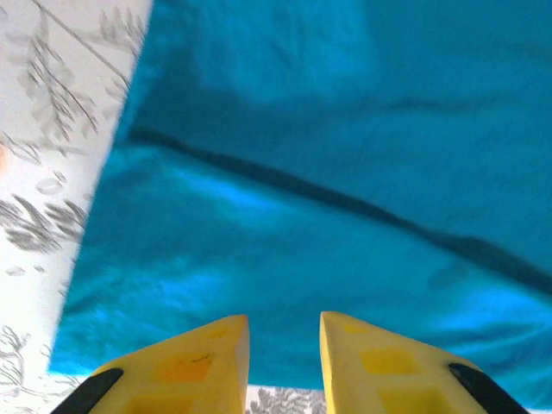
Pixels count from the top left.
Input: Taking 10 inches as the threshold, is point <110, 157> beyond it from the camera? Write 1 for yes and 0 for no.
Output: 0
Input: From this vantage point, how far off is point <168, 264>, in inches? Just the number.
Output: 6.3
Input: How far off is point <197, 66> from whoever took this picture, in inches? Just the number.
Output: 6.1
